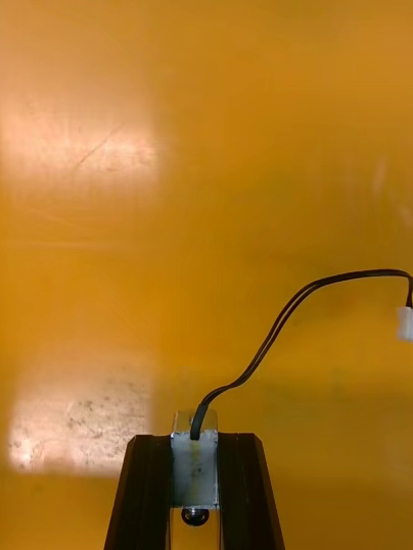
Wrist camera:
**Question:** Work out whether pixel (401, 467) or pixel (42, 66) is the more distant one.
**Answer:** Probably pixel (401, 467).

**Question:** Give the depth of the small white plug at (410, 323) relative to the camera. (in metres)
**Answer:** Roughly 0.122 metres.

**Question:** Estimate the camera's range to pixel (302, 368). (in metres)
**Answer:** Looks like 0.127 metres.

**Question:** Which has the lower depth value, pixel (325, 341) or pixel (261, 48)?
**Answer:** Pixel (261, 48) sits closer.

**Question:** Quick one: depth of pixel (309, 488) in metres?
**Answer:** Around 0.139 metres.

